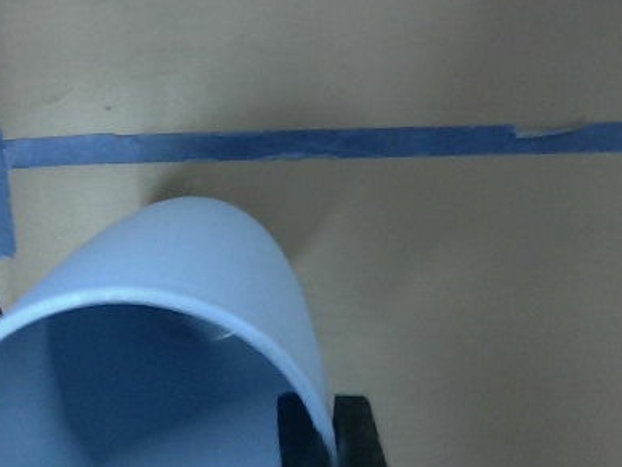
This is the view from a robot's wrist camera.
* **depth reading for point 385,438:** 0.276 m
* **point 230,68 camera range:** 0.237 m
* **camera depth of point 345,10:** 0.231 m
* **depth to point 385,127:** 0.242 m
